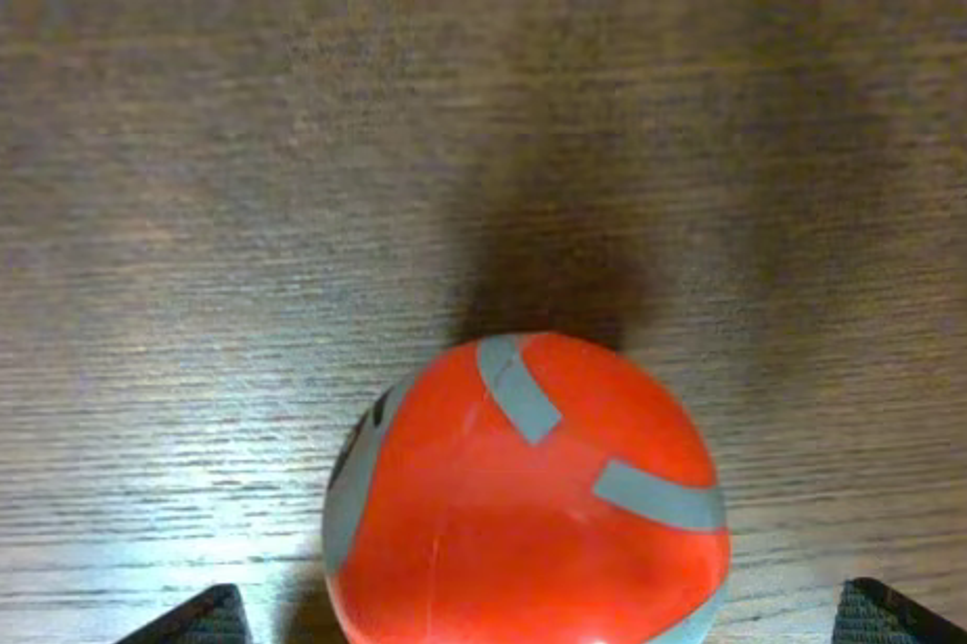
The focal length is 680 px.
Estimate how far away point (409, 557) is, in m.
0.081
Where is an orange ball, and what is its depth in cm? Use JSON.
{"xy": [528, 534], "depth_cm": 7.8}
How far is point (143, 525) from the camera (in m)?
0.149
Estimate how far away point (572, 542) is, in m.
0.077
